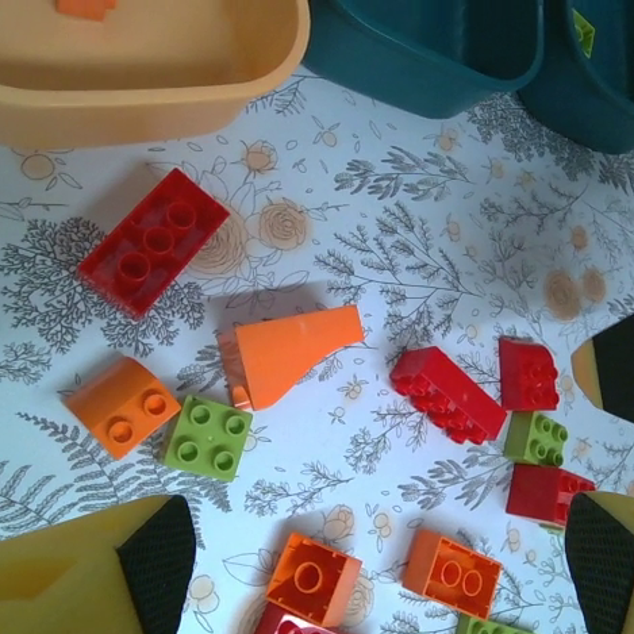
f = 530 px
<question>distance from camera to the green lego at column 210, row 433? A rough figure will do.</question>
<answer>9 inches</answer>
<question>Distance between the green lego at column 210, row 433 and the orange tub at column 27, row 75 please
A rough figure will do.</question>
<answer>7 inches</answer>
